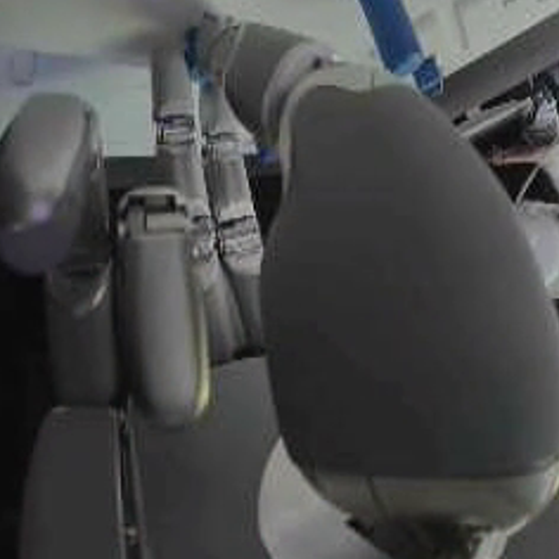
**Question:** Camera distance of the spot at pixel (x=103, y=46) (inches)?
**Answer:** 3.6 inches

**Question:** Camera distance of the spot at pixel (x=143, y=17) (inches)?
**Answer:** 3.5 inches

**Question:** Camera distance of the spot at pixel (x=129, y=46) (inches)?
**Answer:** 3.9 inches

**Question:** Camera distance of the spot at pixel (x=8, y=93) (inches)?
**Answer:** 4.2 inches

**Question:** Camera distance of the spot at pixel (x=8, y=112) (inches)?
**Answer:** 4.6 inches

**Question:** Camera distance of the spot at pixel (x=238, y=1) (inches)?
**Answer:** 3.9 inches

